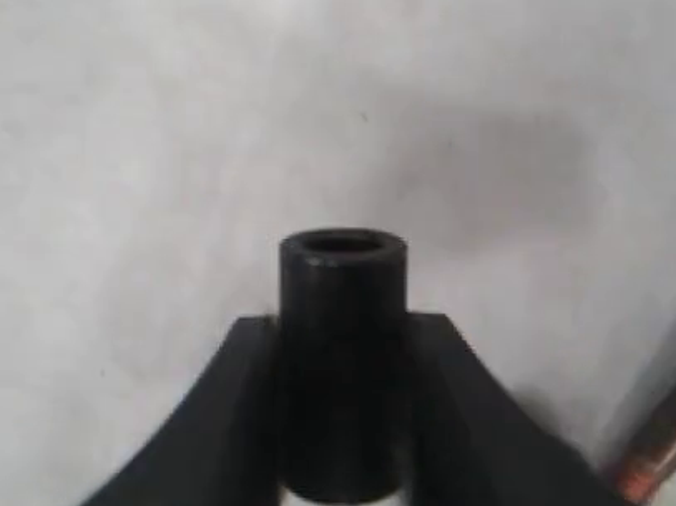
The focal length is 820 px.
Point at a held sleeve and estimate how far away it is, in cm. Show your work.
Location: (346, 364)
Opposite edges: (342, 229), (342, 505)
Size in the image = 505 - 229 = 276 px
Real size: about 3.8 cm
Depth = focal length * real size / size in the image = 820 * 3.8 / 276 = 11.3 cm
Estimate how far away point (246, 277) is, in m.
0.202
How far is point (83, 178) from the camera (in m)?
0.202
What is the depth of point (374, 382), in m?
0.105
